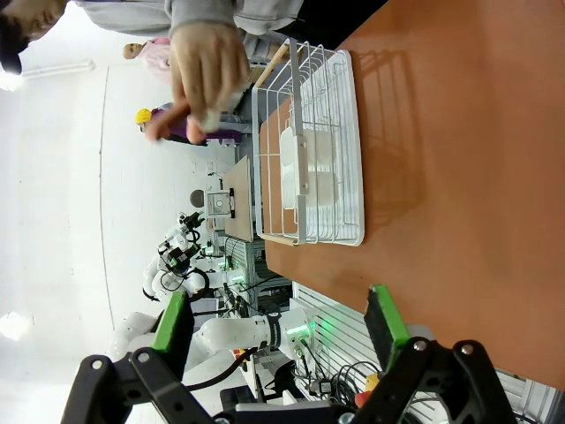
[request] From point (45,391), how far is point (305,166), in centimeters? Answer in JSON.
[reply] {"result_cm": 624.8}
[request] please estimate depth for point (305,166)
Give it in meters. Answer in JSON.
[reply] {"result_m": 0.570}
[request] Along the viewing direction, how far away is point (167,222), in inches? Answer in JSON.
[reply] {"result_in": 211.1}
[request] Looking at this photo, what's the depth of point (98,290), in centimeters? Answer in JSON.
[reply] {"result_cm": 474.7}
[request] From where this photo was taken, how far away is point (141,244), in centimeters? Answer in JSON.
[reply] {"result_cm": 514.7}
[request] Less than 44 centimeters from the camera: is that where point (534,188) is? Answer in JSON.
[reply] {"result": true}
